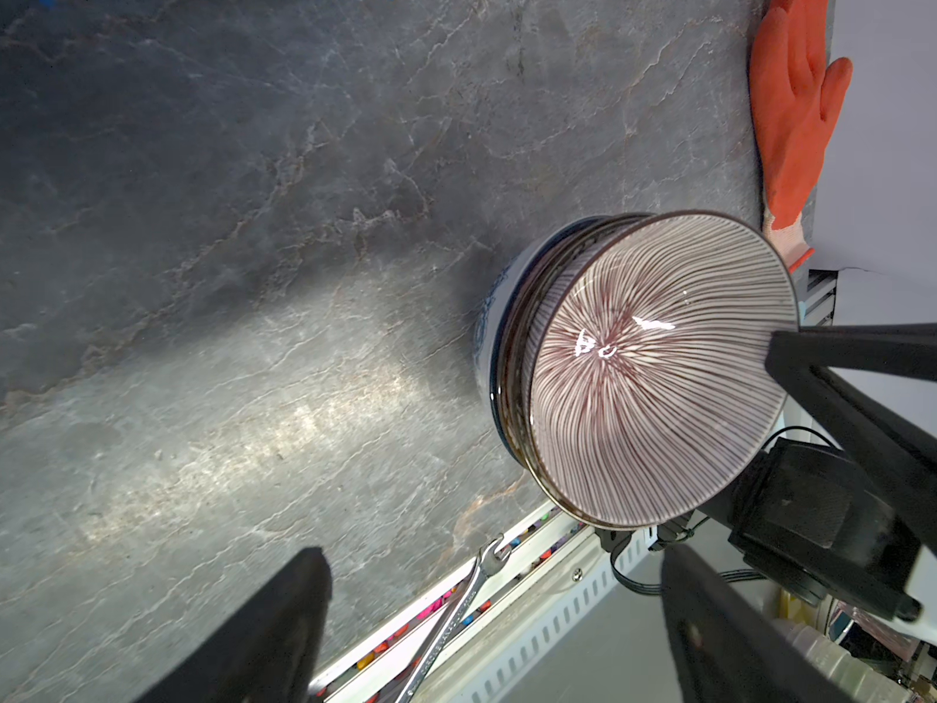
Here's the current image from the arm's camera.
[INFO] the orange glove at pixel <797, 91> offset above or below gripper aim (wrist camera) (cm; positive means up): 11.4
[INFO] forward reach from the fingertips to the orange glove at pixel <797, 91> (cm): 28.3
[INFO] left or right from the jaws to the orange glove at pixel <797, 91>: right
